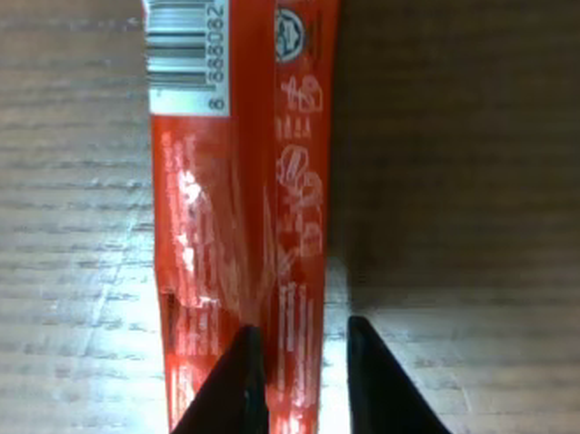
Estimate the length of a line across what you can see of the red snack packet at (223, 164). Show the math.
True size ≈ 2.8 cm
Edges: (154, 163), (328, 166)
Size in the image = √((328 − 154)² + (166 − 163)²) = 174 px
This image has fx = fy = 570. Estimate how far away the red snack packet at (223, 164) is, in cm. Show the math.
Depth = focal length × true size ÷ size in the image = 570 × 2.8 ÷ 174 = 9.2 cm
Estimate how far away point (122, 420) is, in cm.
11.4
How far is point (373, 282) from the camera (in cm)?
10.4
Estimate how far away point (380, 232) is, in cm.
10.2
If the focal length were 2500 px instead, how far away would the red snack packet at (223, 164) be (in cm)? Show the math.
Depth = focal length × true size ÷ size in the image = 2500 × 2.8 ÷ 174 = 40.2 cm
